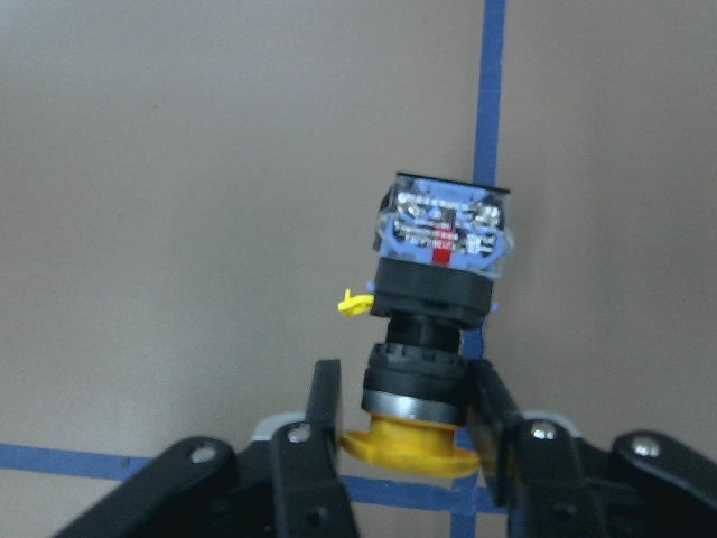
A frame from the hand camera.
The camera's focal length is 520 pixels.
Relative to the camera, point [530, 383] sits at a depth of 215 millimeters.
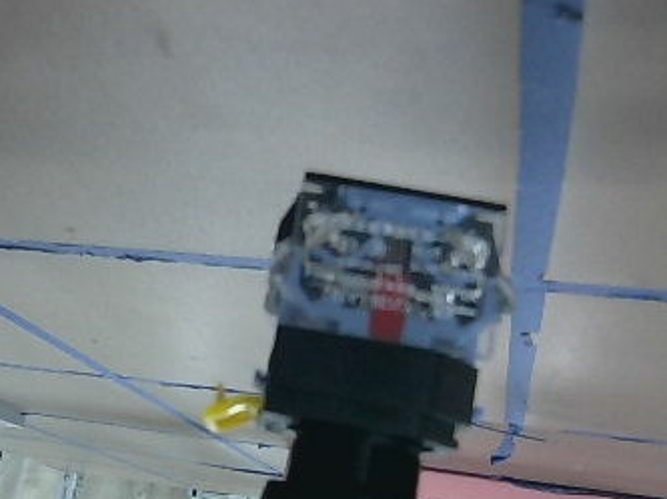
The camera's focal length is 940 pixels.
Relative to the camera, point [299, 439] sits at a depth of 137 millimeters.
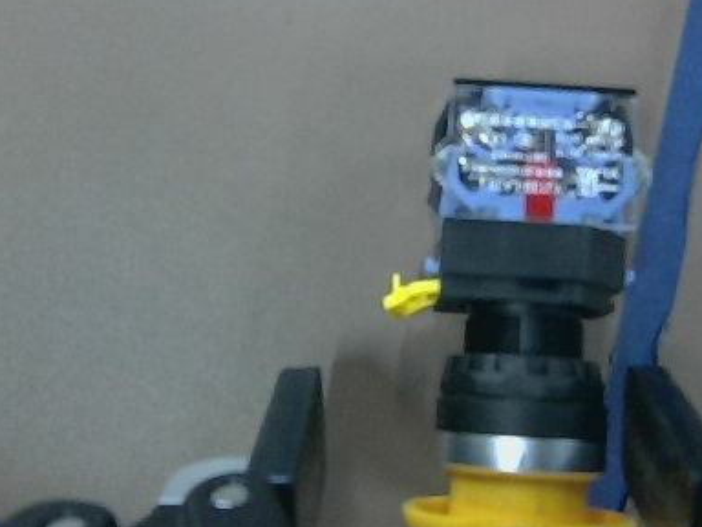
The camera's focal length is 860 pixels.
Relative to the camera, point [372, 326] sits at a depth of 172 millimeters.
